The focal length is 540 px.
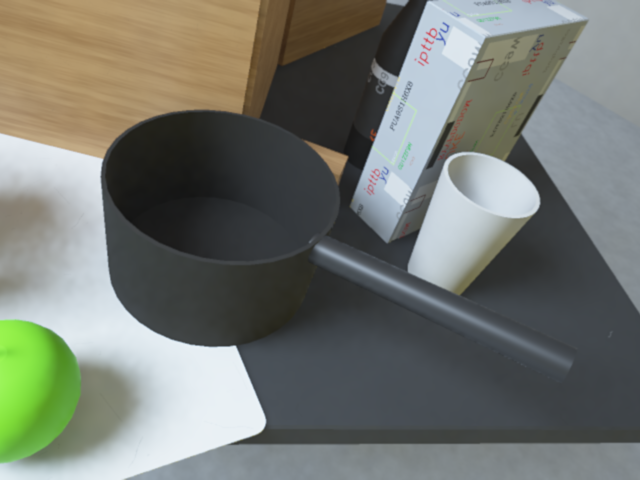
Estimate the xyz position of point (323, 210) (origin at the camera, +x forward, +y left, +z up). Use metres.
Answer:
(0.429, -0.003, 0.023)

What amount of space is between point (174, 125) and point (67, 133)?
0.429ft

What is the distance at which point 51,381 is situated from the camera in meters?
0.284

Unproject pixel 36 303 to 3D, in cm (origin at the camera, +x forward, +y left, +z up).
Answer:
(38.3, 20.5, -4.6)

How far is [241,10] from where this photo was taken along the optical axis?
0.401 m

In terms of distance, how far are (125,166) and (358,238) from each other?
22.3 centimetres

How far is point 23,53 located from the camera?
440 mm

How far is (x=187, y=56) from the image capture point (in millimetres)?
429

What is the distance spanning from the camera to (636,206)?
225.3cm

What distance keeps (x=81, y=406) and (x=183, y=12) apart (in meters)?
0.291

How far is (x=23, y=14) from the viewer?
41.7cm

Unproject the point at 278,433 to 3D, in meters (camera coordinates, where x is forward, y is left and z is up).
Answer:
(0.371, 0.029, -0.134)

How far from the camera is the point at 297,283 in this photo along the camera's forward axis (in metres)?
0.383

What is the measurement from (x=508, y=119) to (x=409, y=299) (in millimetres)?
254

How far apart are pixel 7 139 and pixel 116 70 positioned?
142 millimetres

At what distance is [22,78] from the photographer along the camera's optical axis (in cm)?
45.6

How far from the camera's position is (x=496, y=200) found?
47.3 centimetres
